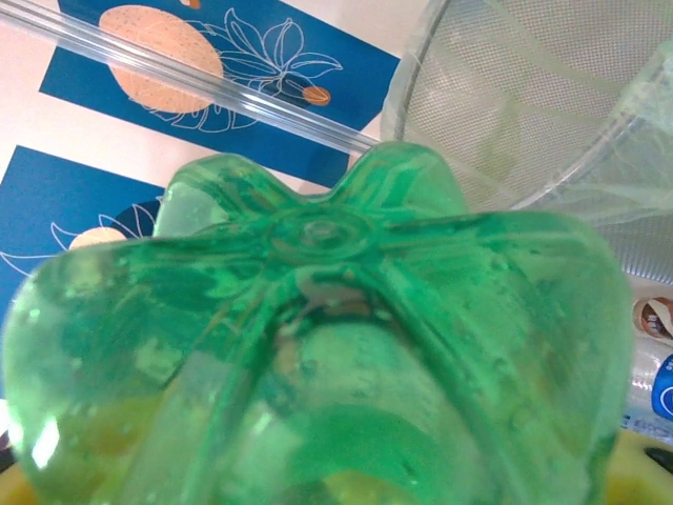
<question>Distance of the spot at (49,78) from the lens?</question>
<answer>74.8 cm.</answer>
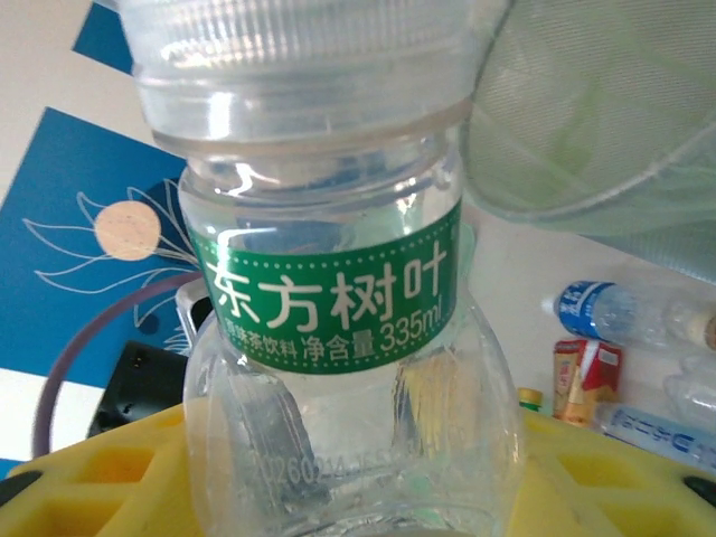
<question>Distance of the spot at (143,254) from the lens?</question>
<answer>74.4 cm.</answer>
